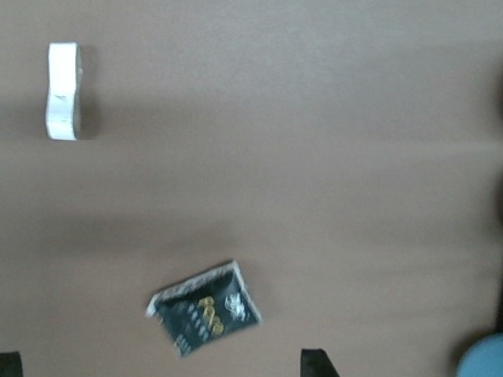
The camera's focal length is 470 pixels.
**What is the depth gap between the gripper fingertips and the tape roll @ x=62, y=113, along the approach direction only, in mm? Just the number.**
200

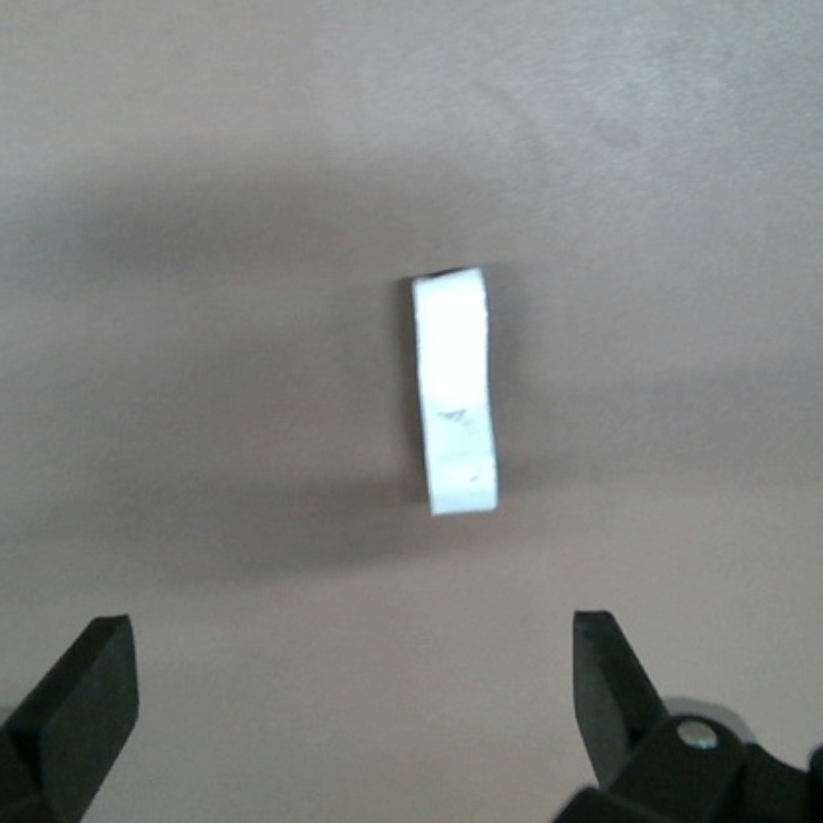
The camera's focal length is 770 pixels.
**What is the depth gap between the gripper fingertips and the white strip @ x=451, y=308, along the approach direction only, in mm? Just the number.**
59

